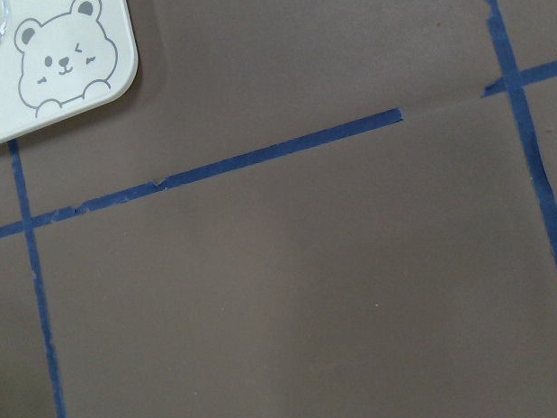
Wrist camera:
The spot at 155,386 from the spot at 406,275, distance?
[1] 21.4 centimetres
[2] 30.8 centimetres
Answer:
[1]
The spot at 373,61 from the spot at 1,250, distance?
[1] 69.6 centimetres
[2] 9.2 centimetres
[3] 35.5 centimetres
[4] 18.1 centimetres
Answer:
[3]
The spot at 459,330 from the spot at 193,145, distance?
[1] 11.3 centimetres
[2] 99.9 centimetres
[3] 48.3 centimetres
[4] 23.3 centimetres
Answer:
[4]
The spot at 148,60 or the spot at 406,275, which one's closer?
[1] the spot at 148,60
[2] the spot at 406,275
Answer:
[2]
